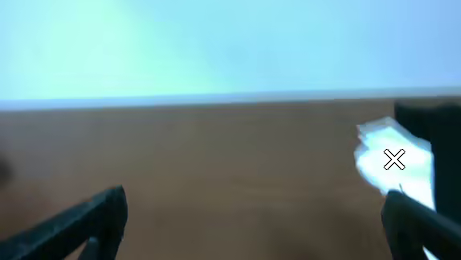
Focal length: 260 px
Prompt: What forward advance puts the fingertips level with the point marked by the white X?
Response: Estimated 0.292 m.

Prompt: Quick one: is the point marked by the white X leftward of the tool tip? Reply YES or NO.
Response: NO

